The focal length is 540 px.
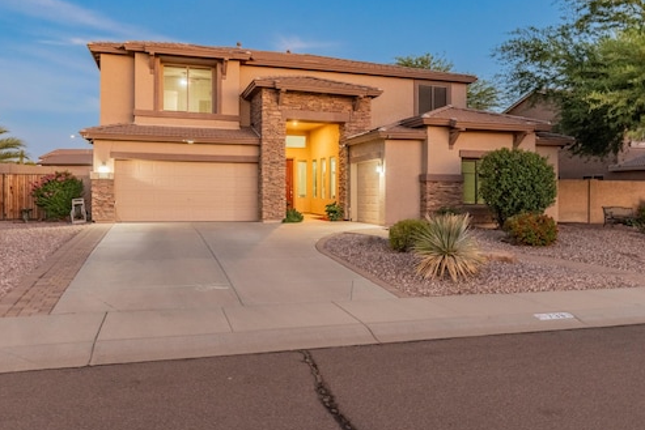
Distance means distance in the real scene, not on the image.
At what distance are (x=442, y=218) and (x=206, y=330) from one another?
19.2ft

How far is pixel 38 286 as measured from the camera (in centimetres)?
866

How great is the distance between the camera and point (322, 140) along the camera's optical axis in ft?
75.6

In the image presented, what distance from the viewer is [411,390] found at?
4856 mm

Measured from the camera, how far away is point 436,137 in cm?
1850

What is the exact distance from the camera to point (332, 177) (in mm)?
22021

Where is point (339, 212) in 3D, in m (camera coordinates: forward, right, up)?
(20.94, 0.66, 0.11)

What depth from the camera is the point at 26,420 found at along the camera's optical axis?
4090 millimetres

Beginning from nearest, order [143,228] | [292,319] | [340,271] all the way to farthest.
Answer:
[292,319] < [340,271] < [143,228]

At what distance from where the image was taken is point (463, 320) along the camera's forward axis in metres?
7.29

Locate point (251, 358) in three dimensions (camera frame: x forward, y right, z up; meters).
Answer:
(5.72, -0.75, -1.53)

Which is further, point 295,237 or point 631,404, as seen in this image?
point 295,237

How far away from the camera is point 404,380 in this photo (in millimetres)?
5090

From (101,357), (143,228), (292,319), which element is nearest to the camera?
(101,357)

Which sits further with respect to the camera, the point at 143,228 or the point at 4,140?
the point at 4,140

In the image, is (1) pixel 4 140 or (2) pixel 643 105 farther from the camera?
(1) pixel 4 140

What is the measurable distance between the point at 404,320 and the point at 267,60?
16.5 metres

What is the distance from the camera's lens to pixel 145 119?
785 inches

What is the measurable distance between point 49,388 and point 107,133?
588 inches

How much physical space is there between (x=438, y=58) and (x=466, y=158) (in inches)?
937

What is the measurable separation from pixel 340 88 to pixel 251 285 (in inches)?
492

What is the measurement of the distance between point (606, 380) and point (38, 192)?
20.1 m

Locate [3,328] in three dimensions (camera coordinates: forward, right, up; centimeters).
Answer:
(635, -381, -136)
